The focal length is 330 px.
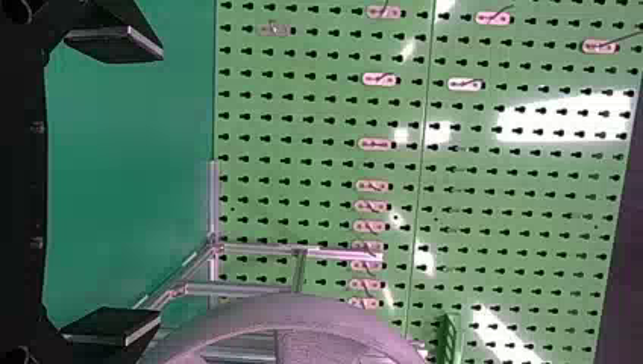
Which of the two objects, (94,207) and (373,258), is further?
(373,258)

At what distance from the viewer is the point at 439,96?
30.06 inches

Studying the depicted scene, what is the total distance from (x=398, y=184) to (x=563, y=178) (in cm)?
40.2

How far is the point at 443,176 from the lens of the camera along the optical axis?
788mm

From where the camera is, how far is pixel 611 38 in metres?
0.747

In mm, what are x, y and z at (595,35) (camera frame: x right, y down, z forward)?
(630, -342, 745)

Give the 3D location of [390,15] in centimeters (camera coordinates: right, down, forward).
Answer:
(15.9, -38.5, 74.3)

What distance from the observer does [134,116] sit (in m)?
0.455

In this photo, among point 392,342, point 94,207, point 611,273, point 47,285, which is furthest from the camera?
point 611,273

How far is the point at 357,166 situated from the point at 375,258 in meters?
0.227

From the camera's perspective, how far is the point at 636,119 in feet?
2.731

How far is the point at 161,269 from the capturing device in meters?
0.558

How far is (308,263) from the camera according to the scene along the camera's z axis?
816 millimetres

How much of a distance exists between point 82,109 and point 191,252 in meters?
0.403

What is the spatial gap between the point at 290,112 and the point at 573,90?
66.7 centimetres

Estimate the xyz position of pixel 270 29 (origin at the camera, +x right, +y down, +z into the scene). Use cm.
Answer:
(-11.5, -35.6, 74.8)

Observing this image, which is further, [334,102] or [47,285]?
[334,102]

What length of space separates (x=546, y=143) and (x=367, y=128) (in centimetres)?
43.0

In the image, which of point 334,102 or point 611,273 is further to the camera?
point 611,273

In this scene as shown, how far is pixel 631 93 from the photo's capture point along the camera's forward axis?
2.528ft

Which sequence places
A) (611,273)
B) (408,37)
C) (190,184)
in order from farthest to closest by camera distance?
(611,273) → (408,37) → (190,184)

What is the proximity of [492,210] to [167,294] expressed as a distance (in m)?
0.736

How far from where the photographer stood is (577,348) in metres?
0.840
